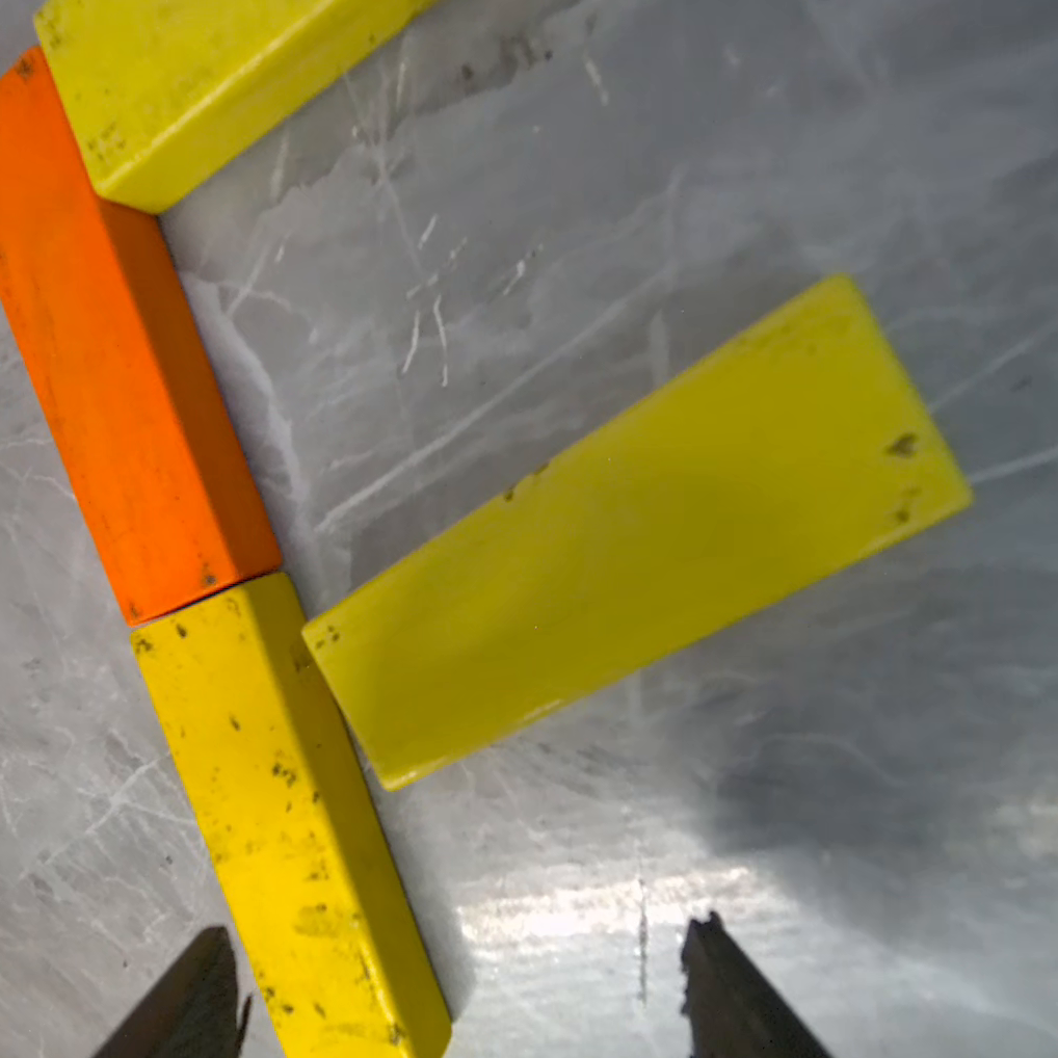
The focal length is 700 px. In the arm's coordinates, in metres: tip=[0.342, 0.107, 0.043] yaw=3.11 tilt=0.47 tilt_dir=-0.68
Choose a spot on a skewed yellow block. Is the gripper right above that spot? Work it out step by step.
Skewed yellow block: at (633, 532)
Going straight down, the gripper lands at: (534, 842)
Error right in the picture ≈ 0.017 m
Error up in the picture ≈ 0.055 m
Picture right, in the arm's axes = (cos(yaw), sin(yaw)) = (cos(3.11), sin(3.11)) = (-1.000, 0.032)
Picture up, in the arm's axes = (-sin(yaw), cos(yaw)) = (-0.032, -1.000)
Move = error right · picture right + error up · picture up = 0.017 · (-1.000, 0.032) + 0.055 · (-0.032, -1.000) = (-0.019, -0.054) m
New position = tip + move = (0.342, 0.107) + (-0.019, -0.054) = (0.323, 0.053) m
Distance to move = √((-0.019)² + (-0.054)²) = 0.057 m
Lined up (within 0.02 m)? 0.057 ≥ 0.02, so no
